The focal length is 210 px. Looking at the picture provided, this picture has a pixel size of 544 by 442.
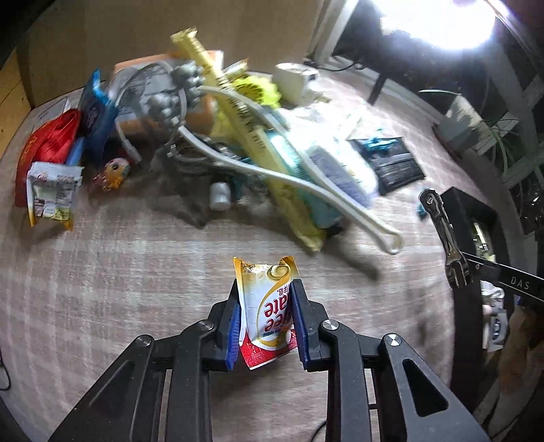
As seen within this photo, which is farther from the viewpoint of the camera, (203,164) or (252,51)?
(252,51)

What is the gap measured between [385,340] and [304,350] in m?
0.031

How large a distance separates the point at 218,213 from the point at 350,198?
106mm

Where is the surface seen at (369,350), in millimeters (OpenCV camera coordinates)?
(38, 45, 62)

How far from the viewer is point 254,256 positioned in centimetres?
16.1

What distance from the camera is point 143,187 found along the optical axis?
0.160m

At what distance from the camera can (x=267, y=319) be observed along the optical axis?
0.325ft

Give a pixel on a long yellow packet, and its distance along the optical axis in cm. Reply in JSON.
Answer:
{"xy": [238, 112], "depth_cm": 15.4}

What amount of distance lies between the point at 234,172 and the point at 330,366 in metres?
0.151

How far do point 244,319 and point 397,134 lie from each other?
383mm

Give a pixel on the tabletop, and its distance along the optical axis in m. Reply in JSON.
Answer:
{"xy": [102, 272], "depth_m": 0.126}

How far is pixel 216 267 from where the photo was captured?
15.1cm

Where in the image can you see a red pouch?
[51,142]

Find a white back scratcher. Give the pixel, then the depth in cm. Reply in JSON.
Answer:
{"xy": [321, 193], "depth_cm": 15.3}

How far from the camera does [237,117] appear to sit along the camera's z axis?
0.156m

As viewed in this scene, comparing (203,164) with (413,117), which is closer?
(203,164)

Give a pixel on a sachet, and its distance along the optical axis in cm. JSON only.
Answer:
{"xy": [269, 306], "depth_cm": 10.1}

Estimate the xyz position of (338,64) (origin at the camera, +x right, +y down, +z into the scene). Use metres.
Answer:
(0.152, -0.356, 0.324)

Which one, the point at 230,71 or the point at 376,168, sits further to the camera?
the point at 376,168

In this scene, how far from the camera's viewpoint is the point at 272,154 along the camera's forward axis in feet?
0.519

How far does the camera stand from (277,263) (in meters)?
0.162

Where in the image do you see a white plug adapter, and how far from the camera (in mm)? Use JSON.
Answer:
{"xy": [296, 81], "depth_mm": 202}

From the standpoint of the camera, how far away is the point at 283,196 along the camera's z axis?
16.7cm
